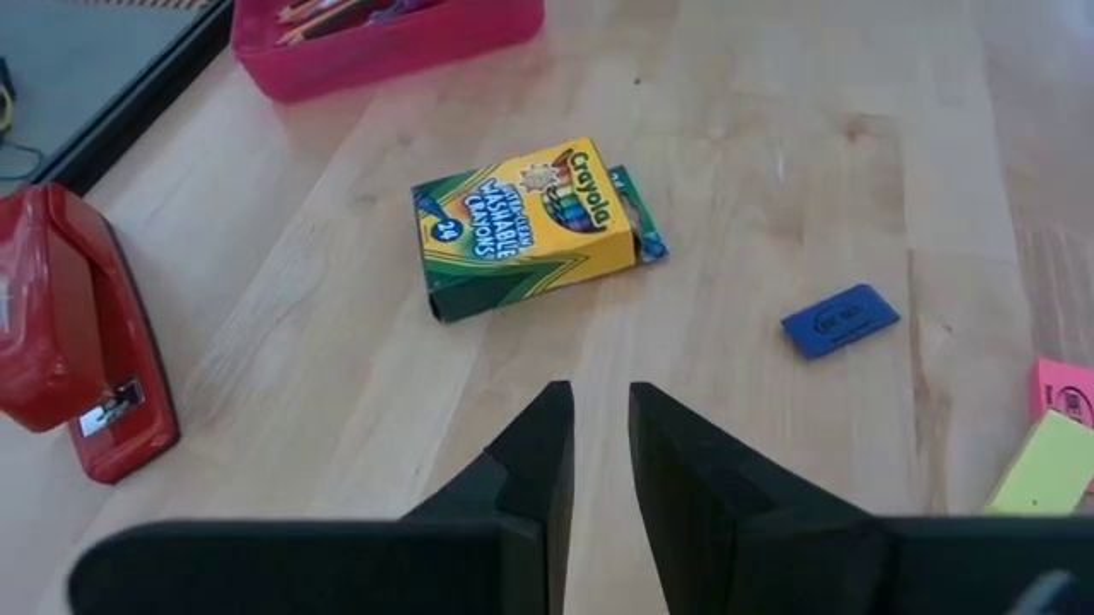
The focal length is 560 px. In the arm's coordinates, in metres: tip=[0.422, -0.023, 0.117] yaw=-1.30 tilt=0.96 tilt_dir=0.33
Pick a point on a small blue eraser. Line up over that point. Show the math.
Small blue eraser: pixel (852, 315)
Spot straight below the gripper: (609, 544)
Offset right in the picture ≈ 0.111 m
Offset up in the picture ≈ 0.089 m
Picture right, in the arm's axes = (cos(yaw), sin(yaw)) = (cos(-1.30), sin(-1.30)) = (0.267, -0.964)
Picture up, in the arm's axes = (-sin(yaw), cos(yaw)) = (0.964, 0.267)
Move = offset right * picture right + offset up * picture up = 0.111 * (0.267, -0.964) + 0.089 * (0.964, 0.267) = (0.115, -0.083) m
Goal = tip + move = (0.422, -0.023) + (0.115, -0.083) = (0.537, -0.106) m
Distance to move = sqrt(0.115^2 + (-0.083)^2) = 0.142 m
Lined up already (within 0.02 m)? 0.142 >= 0.02, so no
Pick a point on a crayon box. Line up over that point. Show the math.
Crayon box: pixel (534, 222)
Spot straight below the gripper: (609, 544)
Offset right in the picture ≈ -0.026 m
Offset up in the picture ≈ 0.137 m
Picture right, in the arm's axes = (cos(yaw), sin(yaw)) = (cos(-1.30), sin(-1.30)) = (0.267, -0.964)
Picture up, in the arm's axes = (-sin(yaw), cos(yaw)) = (0.964, 0.267)
Move = offset right * picture right + offset up * picture up = -0.026 * (0.267, -0.964) + 0.137 * (0.964, 0.267) = (0.125, 0.062) m
Goal = tip + move = (0.422, -0.023) + (0.125, 0.062) = (0.547, 0.039) m
Distance to move = sqrt(0.125^2 + 0.062^2) = 0.140 m
Lined up already (within 0.02 m)? 0.140 >= 0.02, so no
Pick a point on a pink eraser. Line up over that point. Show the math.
Pink eraser: pixel (1062, 383)
Spot straight below the gripper: (609, 544)
Offset right in the picture ≈ 0.178 m
Offset up in the picture ≈ 0.050 m
Picture right, in the arm's axes = (cos(yaw), sin(yaw)) = (cos(-1.30), sin(-1.30)) = (0.267, -0.964)
Picture up, in the arm's axes = (-sin(yaw), cos(yaw)) = (0.964, 0.267)
Move = offset right * picture right + offset up * picture up = 0.178 * (0.267, -0.964) + 0.050 * (0.964, 0.267) = (0.096, -0.158) m
Goal = tip + move = (0.422, -0.023) + (0.096, -0.158) = (0.518, -0.181) m
Distance to move = sqrt(0.096^2 + (-0.158)^2) = 0.185 m
Lined up already (within 0.02 m)? 0.185 >= 0.02, so no
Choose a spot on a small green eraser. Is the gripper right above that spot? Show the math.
Small green eraser: pixel (1050, 472)
Spot straight below the gripper: (609, 544)
Offset right in the picture ≈ 0.155 m
Offset up in the picture ≈ 0.016 m
Picture right, in the arm's axes = (cos(yaw), sin(yaw)) = (cos(-1.30), sin(-1.30)) = (0.267, -0.964)
Picture up, in the arm's axes = (-sin(yaw), cos(yaw)) = (0.964, 0.267)
Move = offset right * picture right + offset up * picture up = 0.155 * (0.267, -0.964) + 0.016 * (0.964, 0.267) = (0.057, -0.145) m
Goal = tip + move = (0.422, -0.023) + (0.057, -0.145) = (0.479, -0.168) m
Distance to move = sqrt(0.057^2 + (-0.145)^2) = 0.156 m
Lined up (within 0.02 m)? 0.156 >= 0.02, so no
